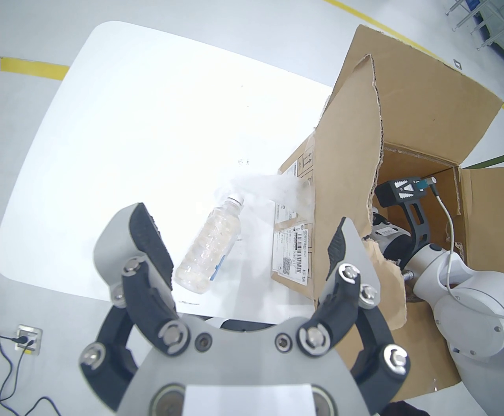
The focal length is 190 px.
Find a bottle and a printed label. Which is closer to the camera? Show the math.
Bottle: at (219, 233), depth ≈ 32.8 cm
Printed label: at (291, 242), depth ≈ 29.3 cm
Compare the depths: 29.3 < 32.8
Closer: printed label
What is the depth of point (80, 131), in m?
0.35
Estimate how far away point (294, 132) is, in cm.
44.6
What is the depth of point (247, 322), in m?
0.36
